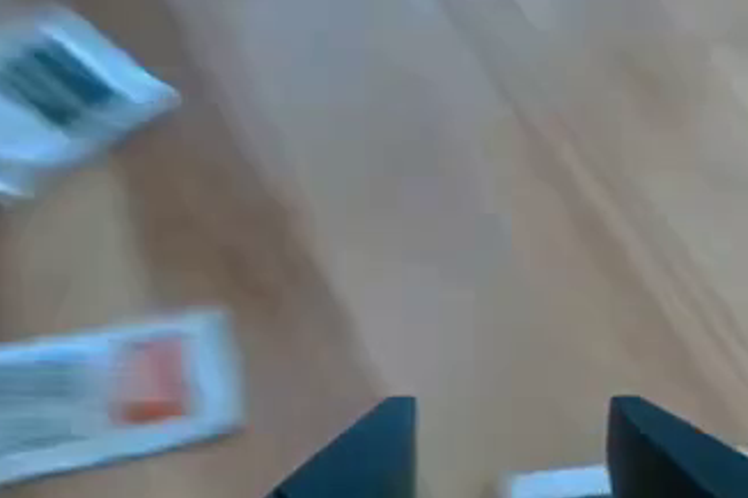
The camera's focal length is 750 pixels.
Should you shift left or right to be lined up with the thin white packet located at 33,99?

left

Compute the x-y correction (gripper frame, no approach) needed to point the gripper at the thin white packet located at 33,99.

12.6 centimetres left, 3.5 centimetres up

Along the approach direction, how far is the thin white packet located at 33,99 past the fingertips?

about 11.2 centimetres

